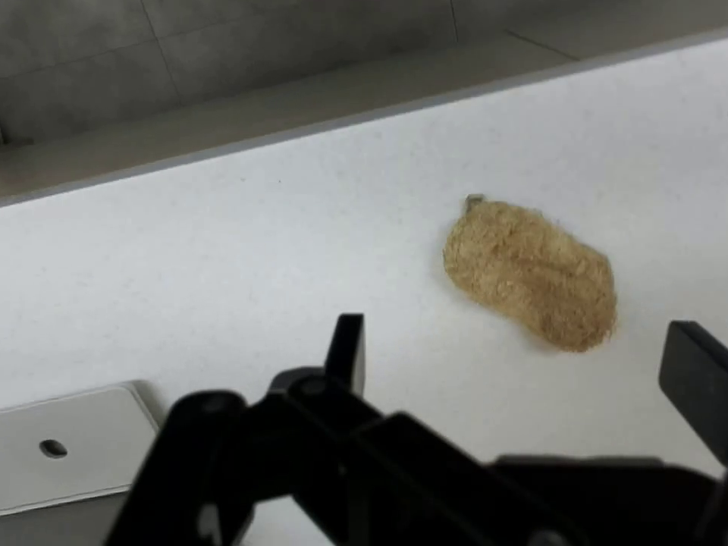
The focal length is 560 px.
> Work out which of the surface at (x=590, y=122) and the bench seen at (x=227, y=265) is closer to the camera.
The surface at (x=590, y=122)
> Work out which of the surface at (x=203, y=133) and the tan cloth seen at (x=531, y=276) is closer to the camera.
The tan cloth seen at (x=531, y=276)
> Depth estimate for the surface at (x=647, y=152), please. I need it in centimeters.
33.0 cm
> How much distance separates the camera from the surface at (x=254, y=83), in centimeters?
122.6 cm
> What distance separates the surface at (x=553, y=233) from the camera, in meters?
0.345 m
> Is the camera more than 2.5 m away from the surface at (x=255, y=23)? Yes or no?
No
